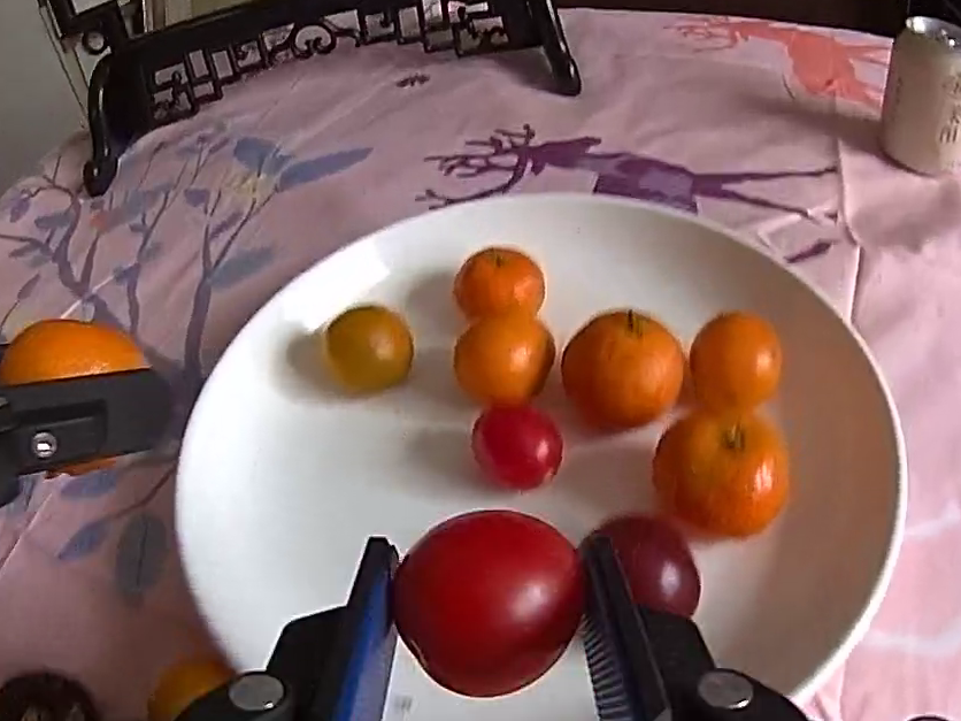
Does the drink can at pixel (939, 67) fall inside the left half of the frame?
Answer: No.
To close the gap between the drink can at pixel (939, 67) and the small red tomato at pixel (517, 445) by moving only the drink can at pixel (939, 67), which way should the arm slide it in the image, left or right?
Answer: Left.
